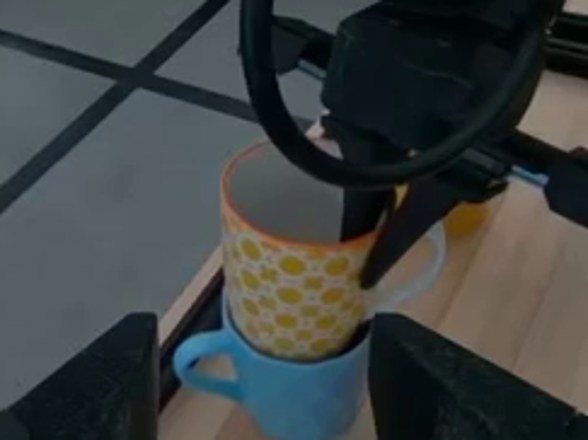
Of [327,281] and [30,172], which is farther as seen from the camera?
[30,172]

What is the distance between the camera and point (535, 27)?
300 millimetres

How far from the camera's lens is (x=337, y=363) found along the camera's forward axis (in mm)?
417

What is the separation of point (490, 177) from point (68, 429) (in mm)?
277

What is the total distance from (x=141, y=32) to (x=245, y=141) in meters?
0.66

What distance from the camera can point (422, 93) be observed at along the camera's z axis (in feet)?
0.93

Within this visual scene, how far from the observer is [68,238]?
1.82 m

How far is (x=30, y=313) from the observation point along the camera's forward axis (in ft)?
5.44

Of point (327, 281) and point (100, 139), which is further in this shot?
point (100, 139)

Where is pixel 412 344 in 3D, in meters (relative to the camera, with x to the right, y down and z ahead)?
(0.014, 0.015, 0.096)

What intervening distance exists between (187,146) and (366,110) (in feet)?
5.88

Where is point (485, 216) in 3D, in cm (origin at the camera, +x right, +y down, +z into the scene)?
(14.2, -0.3, 61.3)

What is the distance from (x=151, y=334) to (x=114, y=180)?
6.315ft

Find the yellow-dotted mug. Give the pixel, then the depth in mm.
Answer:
(301, 262), 354 mm

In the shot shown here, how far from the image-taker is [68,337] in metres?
1.61

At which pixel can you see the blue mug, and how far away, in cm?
[279, 380], 41.8 cm

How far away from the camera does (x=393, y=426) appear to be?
9.9 cm

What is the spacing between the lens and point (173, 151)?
2.04 m

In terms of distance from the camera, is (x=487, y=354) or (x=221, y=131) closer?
(x=487, y=354)
